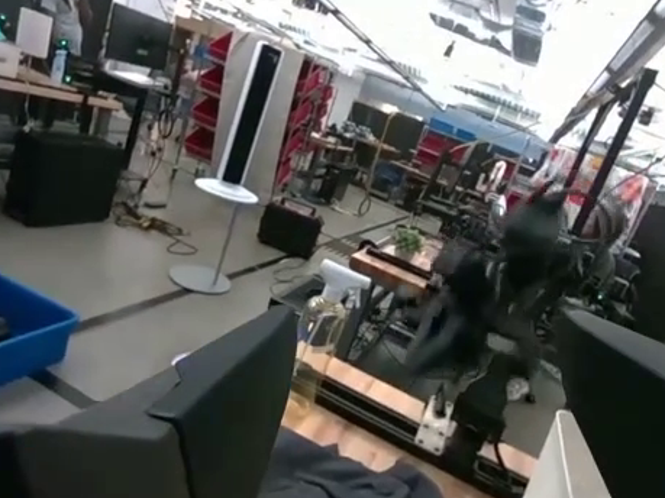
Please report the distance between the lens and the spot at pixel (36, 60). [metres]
3.356
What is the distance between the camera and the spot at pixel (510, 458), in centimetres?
82.0
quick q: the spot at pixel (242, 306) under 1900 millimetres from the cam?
no
